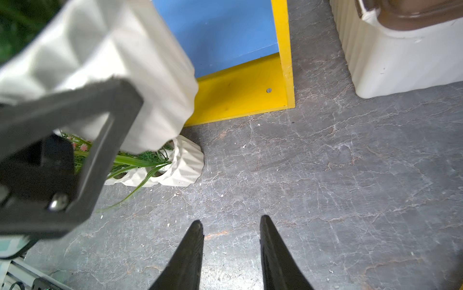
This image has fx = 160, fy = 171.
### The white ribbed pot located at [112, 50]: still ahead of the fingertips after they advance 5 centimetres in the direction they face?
no

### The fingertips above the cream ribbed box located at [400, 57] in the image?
No.

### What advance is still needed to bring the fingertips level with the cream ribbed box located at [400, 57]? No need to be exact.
12 centimetres along the approach axis.

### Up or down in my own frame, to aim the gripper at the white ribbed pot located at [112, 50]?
To aim directly at the white ribbed pot located at [112, 50], the end effector must shift, in its own frame, up.

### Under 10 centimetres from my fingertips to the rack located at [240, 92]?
no

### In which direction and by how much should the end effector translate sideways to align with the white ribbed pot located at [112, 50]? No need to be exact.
5 centimetres left to line up with the white ribbed pot located at [112, 50].

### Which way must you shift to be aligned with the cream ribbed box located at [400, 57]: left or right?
Confirmed: right.

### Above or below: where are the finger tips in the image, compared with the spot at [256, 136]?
The finger tips appear below the spot at [256, 136] in the image.

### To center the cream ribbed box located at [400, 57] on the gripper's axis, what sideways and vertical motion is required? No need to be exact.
The alignment correction needed for the cream ribbed box located at [400, 57] in the end effector's frame is 18 centimetres right and 8 centimetres up.

